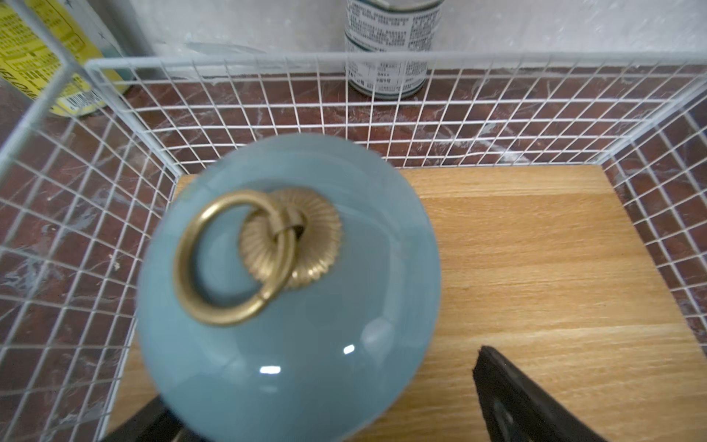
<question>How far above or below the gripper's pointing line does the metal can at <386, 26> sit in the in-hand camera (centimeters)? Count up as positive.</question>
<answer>12.1</answer>
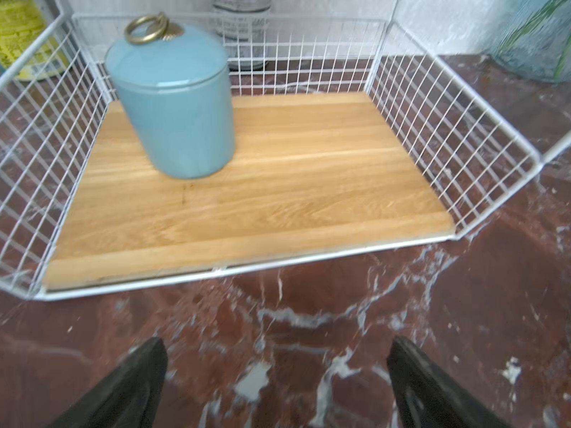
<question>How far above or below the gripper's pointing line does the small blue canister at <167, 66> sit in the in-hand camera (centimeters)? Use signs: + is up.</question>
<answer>9.6</answer>
